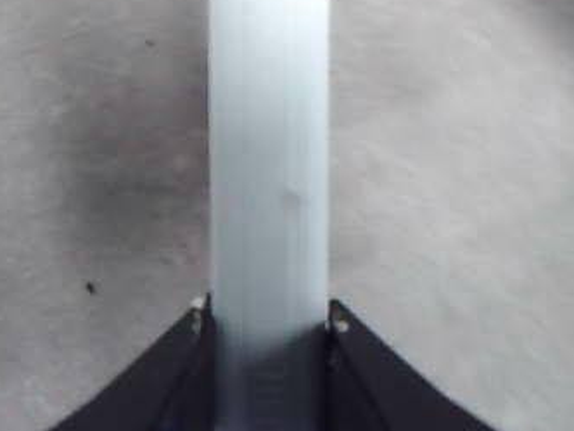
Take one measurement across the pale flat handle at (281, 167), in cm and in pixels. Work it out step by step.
True size ~ 1.7 cm
Endpoints: (210, 167), (327, 167)
Apparent size = 327 - 210 = 117 px
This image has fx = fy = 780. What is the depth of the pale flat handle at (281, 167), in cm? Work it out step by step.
Depth = focal length * true size / apparent size = 780 * 1.7 / 117 = 11.3 cm
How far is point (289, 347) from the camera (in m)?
0.114
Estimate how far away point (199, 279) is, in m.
0.336
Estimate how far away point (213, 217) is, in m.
0.116
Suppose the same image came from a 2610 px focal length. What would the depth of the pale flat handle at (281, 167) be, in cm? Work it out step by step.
Depth = focal length * true size / apparent size = 2610 * 1.7 / 117 = 37.9 cm
